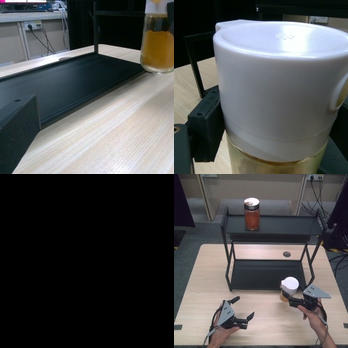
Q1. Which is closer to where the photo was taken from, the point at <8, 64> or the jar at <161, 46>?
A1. the jar at <161, 46>

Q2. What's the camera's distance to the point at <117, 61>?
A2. 0.433 m

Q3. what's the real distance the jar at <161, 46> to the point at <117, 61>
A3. 0.232 m

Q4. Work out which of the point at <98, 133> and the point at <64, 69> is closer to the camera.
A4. the point at <98, 133>

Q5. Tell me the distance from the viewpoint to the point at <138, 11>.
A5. 0.350 m

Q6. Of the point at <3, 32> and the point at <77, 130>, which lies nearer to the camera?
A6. the point at <77, 130>

